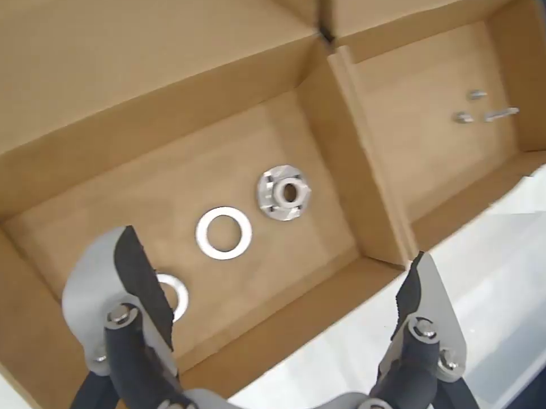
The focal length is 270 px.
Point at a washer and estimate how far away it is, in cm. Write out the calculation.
Pixel: (223, 211)
Endpoints: (195, 233), (252, 233)
Apparent size = 252 − 195 = 57 px
Actual size ≈ 5.3 cm
Distance from the camera = focal length × actual size / apparent size = 270 × 5.3 / 57 = 25.1 cm
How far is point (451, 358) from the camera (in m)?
0.081
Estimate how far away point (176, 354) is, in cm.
26.6
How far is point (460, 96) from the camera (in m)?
0.347
